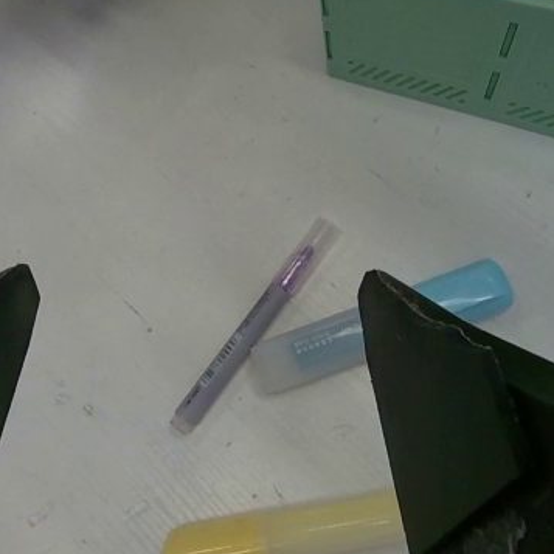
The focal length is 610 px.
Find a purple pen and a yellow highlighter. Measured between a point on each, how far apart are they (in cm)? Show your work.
Purple pen: at (317, 244), depth ≈ 29.9 cm
Yellow highlighter: at (255, 540), depth ≈ 24.4 cm
Offset across the image ≈ 12.2 cm
Depth offset = 29.9 - 24.4 = 5.5 cm
Total distance = sqrt(offset across the image^2 + depth offset^2) = sqrt(12.2^2 + 5.5^2) = 13.4 cm
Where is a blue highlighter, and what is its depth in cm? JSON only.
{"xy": [475, 292], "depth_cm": 26.0}
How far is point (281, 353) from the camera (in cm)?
27.6
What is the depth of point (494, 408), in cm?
7.8
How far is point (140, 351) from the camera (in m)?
0.301
